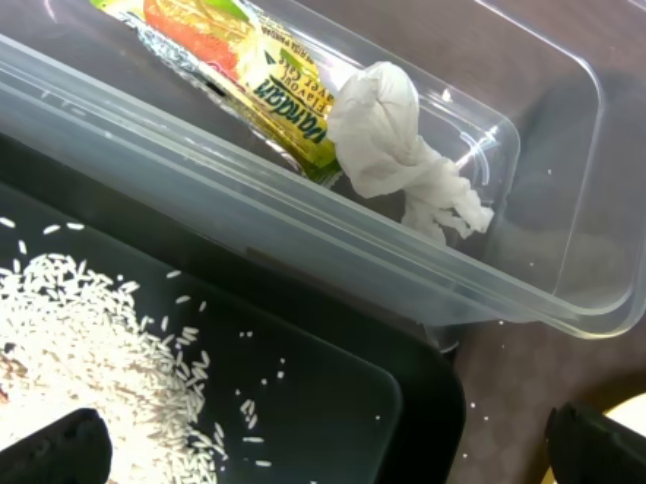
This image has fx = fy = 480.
1. To aim straight at the white tissue, how far up or down in the gripper's frame should the gripper travel (inches)? No need to be exact. Reply in plain English.
Move 1 inch up.
2. Fingertips to the black tray seen at (361, 373): how far (inches)? No need to be exact. Reply in plain English.
About 5 inches straight-line.
3. would 3.3 inches of forward travel leave the gripper short of the white tissue
True or false?
true
4. Where is the white tissue left-right relative to the gripper fingers, and how far (inches)? No need to be exact. Reply in plain English.
Something like 1 inch to the right.
